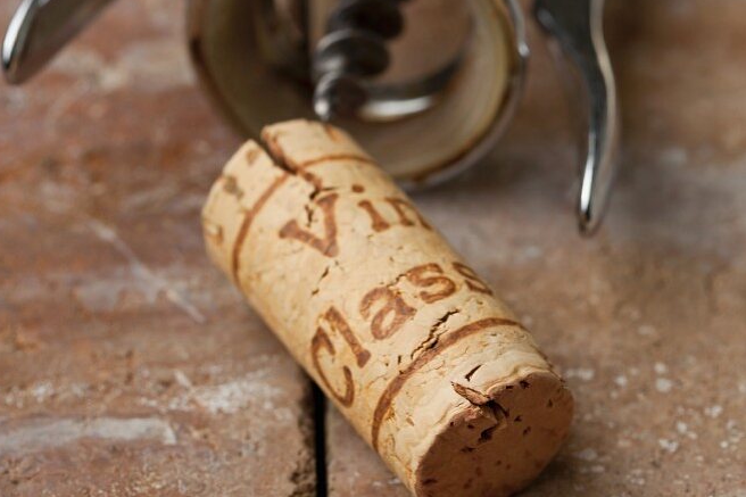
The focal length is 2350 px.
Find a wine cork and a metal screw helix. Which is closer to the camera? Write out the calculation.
Wine cork: pixel (384, 316), depth ≈ 21.3 cm
Metal screw helix: pixel (361, 30), depth ≈ 24.4 cm
Comparison: 21.3 < 24.4
Closer: wine cork
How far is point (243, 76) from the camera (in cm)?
25.0
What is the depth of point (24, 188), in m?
0.248
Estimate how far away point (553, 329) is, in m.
0.232
